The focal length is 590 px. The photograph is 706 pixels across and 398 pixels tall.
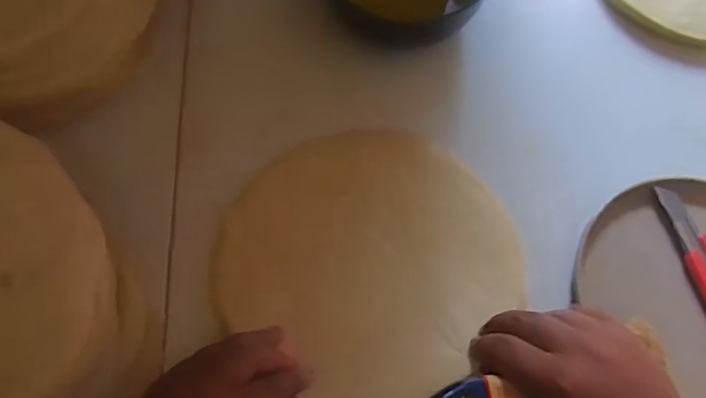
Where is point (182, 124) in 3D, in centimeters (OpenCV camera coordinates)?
(-14.7, -6.4, 49.7)

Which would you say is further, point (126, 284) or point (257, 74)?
point (257, 74)

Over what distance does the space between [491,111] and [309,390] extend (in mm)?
282

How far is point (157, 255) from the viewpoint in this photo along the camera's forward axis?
0.452 metres

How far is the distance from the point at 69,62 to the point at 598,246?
42.9 cm

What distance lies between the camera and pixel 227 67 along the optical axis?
51.7 cm

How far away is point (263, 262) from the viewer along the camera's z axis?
44.6cm

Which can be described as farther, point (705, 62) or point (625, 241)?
point (705, 62)

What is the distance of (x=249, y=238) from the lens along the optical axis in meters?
0.452

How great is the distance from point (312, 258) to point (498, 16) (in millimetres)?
290

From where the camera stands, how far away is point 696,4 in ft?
1.779

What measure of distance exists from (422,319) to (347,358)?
6.2cm

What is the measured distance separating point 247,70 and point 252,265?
0.594 feet

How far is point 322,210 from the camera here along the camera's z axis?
1.507ft

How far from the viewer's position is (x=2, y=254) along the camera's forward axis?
351 millimetres

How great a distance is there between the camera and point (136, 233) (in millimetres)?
448

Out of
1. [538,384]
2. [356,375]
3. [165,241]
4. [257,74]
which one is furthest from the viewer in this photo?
[257,74]

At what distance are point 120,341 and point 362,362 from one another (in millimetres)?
171

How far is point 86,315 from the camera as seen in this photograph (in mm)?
360

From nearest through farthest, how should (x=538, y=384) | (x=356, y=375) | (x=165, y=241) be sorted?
(x=538, y=384) < (x=356, y=375) < (x=165, y=241)

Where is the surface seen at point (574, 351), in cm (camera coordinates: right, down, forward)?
(13.0, 9.0, 36.2)

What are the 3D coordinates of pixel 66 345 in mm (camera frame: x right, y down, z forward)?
(-174, 89, 350)
